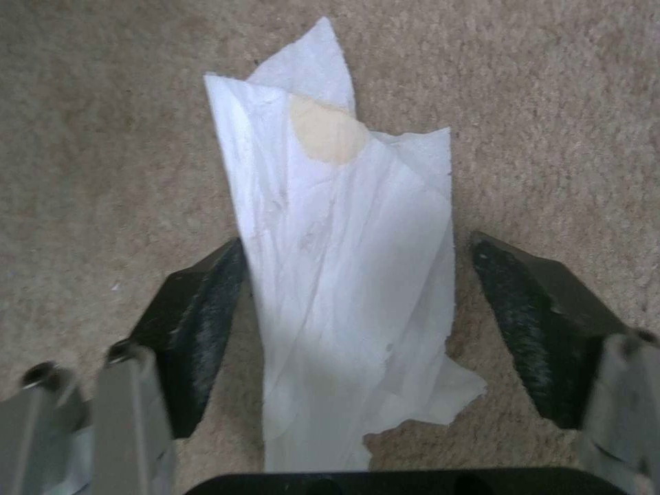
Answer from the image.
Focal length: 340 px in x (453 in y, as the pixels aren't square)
sensor-to-white tissue located at 350,276 distance:
12.6 centimeters
distance pixel 243,162 to the white tissue located at 350,276:
5.4 centimeters
pixel 271,201–pixel 274,73 distance:
3.8 centimeters
